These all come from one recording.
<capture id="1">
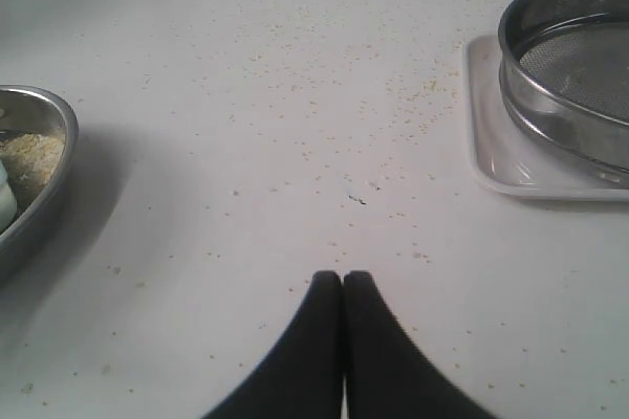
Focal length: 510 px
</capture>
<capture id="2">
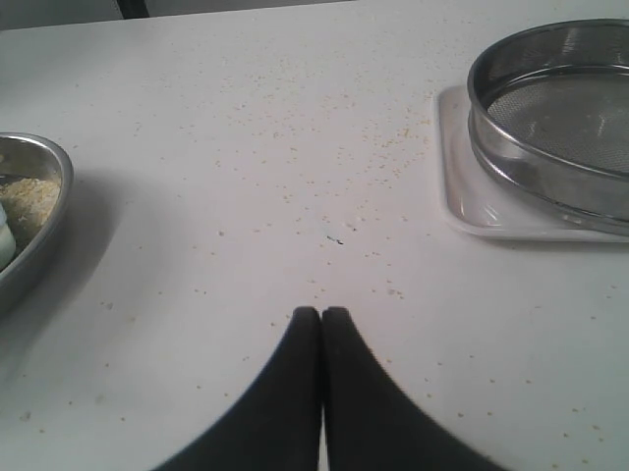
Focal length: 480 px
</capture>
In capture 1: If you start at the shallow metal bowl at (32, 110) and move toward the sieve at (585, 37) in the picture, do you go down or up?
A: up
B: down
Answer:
A
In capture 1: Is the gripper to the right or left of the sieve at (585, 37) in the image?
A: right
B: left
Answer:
B
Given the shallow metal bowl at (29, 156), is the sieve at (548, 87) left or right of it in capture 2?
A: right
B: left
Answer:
A
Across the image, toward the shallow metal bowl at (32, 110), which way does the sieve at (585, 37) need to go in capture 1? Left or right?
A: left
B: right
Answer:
A
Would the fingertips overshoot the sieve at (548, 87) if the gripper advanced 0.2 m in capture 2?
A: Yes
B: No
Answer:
B
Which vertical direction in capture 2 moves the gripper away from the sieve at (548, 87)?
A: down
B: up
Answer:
A
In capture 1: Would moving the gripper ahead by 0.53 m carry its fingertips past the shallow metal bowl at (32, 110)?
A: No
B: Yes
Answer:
B
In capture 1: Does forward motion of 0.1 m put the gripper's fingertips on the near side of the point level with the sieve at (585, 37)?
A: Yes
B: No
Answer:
A
